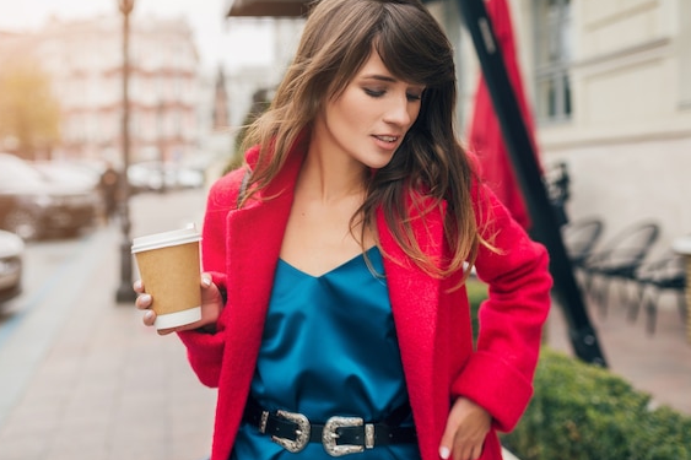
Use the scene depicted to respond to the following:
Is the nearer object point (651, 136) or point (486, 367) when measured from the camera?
point (486, 367)

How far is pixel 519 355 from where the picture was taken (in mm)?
1693

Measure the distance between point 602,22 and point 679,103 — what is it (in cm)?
166

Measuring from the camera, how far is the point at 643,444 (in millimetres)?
2592

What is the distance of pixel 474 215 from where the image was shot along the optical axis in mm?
1642

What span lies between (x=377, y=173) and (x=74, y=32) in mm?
82583

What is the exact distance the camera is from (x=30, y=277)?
12.3m

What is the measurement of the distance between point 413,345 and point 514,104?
7.07 ft

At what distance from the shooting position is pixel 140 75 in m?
75.1

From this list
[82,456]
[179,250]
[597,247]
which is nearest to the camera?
[179,250]

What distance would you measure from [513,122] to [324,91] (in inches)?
77.1

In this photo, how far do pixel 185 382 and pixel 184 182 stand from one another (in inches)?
1481

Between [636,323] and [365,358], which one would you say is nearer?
[365,358]

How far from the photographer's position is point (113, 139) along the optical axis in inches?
2999

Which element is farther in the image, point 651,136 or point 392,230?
point 651,136

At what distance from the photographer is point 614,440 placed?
2.72 metres

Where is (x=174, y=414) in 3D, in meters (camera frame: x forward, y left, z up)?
(5.18, 1.19, -1.29)

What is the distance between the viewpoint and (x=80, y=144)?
258 feet

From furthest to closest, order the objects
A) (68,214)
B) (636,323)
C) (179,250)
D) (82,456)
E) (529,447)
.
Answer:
(68,214)
(636,323)
(82,456)
(529,447)
(179,250)

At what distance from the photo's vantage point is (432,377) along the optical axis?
1572 millimetres

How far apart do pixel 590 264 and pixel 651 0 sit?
2.73 metres

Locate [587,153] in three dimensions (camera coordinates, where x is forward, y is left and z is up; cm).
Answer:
(877, -283, 89)

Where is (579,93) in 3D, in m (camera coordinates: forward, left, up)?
(8.83, -2.76, 1.61)
